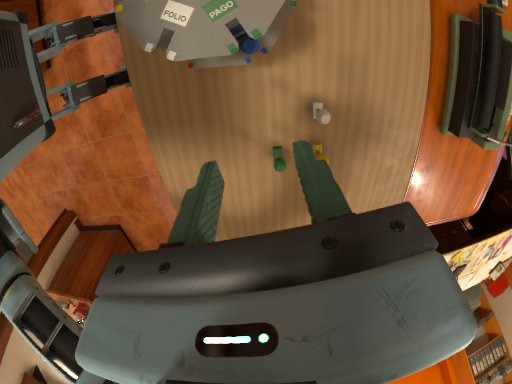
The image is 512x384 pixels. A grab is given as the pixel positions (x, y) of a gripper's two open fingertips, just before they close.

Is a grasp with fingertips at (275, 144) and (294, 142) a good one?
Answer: No

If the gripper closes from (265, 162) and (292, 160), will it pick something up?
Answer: Yes

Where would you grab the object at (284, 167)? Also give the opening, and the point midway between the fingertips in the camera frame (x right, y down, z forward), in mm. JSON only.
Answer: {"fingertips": [[275, 173], [283, 143]], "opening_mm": 65, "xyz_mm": [44, -61, 420]}

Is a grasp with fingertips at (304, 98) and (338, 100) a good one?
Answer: No

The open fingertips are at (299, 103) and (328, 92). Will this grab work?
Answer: No

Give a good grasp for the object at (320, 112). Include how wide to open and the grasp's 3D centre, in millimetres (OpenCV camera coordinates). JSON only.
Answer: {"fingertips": [[310, 120], [329, 104]], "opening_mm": 43, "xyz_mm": [110, -136, 365]}

